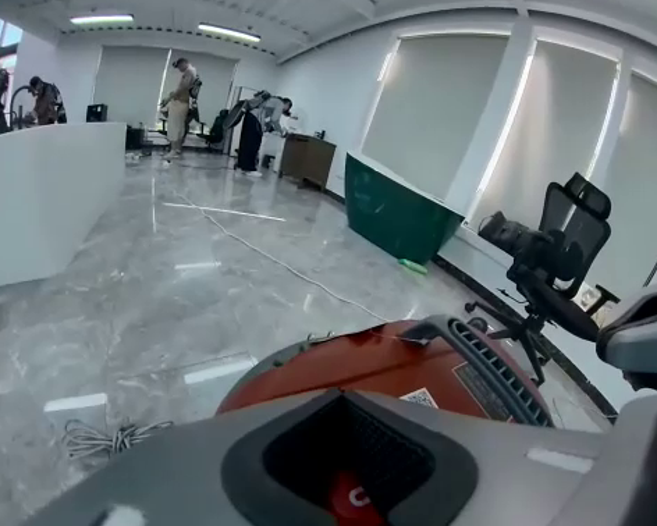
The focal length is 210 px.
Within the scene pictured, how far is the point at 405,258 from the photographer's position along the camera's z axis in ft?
5.48

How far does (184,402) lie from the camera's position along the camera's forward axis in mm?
374

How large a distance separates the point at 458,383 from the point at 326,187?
3453mm

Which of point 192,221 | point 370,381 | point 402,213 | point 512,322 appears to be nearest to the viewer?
point 370,381

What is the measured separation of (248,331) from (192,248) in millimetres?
599

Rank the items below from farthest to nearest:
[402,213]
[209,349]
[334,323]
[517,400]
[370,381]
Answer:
1. [402,213]
2. [334,323]
3. [209,349]
4. [370,381]
5. [517,400]

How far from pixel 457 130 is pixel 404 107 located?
2.533 ft

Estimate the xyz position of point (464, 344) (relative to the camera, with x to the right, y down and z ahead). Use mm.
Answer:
(91, 53, 117)

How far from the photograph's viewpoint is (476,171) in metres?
1.58

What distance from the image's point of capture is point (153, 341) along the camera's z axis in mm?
479

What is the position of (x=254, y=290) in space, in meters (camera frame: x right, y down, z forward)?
(-0.297, 0.104, 0.809)

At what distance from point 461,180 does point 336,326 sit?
5.990 feet

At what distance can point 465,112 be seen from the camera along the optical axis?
167.4 centimetres

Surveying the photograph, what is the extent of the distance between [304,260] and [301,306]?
0.39 metres

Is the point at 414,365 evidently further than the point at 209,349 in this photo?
No

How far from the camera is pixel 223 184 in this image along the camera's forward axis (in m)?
2.19

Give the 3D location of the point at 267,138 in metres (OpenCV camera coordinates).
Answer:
(-1.309, -2.718, 4.224)

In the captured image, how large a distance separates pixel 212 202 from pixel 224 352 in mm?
1444

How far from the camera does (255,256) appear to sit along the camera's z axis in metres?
1.03

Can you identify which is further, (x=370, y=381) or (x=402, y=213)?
(x=402, y=213)

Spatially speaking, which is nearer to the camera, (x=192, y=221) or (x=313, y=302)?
(x=313, y=302)

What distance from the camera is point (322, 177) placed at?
3211 millimetres

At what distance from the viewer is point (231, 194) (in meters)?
1.91
